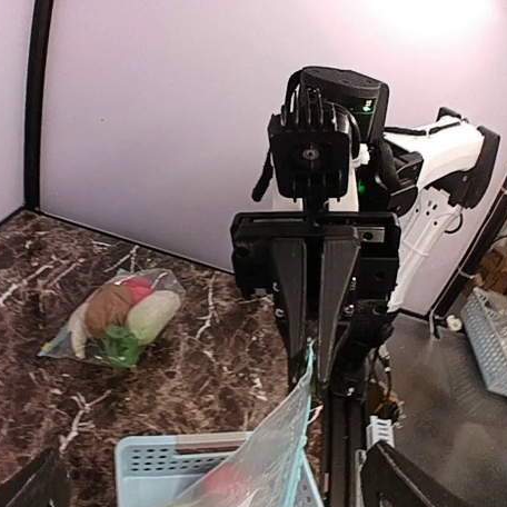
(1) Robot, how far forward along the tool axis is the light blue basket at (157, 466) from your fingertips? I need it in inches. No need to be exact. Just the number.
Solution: 8
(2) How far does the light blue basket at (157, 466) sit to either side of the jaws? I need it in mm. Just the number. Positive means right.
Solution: -63
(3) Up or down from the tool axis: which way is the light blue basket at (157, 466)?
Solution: down
